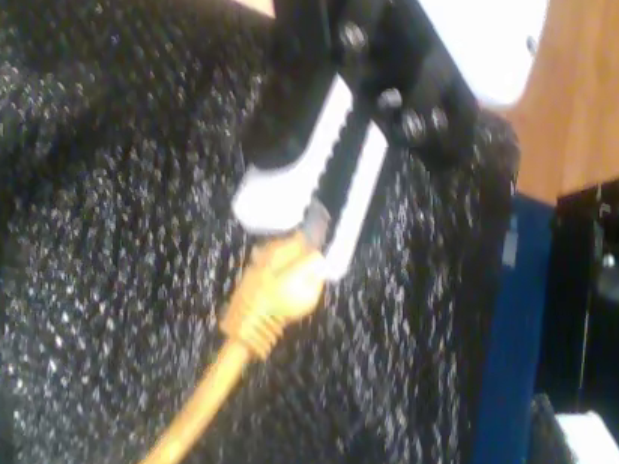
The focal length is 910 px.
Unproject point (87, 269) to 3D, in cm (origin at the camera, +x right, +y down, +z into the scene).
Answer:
(-11.7, 2.0, 48.0)

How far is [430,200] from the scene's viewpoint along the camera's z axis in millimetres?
587

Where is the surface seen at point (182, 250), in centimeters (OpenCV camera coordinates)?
(-7.0, 1.0, 50.6)

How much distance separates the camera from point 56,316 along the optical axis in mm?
470

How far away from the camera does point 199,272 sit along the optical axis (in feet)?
1.673

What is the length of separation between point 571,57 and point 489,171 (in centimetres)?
124.5

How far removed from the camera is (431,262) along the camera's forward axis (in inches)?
23.02

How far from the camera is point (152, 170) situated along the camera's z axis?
502mm

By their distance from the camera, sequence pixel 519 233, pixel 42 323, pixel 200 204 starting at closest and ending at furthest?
pixel 42 323 < pixel 200 204 < pixel 519 233

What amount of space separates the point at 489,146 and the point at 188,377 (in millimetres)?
258

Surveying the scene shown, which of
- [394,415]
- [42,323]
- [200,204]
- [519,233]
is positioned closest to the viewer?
[42,323]

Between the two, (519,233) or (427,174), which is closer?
(427,174)

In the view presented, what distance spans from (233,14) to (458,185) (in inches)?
7.25

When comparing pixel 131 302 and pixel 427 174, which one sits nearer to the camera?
pixel 131 302

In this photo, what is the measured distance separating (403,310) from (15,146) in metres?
0.251

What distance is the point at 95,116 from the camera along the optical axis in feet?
1.606

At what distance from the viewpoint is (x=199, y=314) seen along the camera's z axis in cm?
50.8

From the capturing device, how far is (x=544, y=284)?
2.234 feet

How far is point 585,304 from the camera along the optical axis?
25.63 inches

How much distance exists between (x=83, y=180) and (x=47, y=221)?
2.9cm

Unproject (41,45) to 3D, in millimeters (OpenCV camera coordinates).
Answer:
(-142, -99, 480)

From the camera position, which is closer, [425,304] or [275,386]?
[275,386]

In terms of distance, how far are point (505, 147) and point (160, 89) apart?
0.247 metres
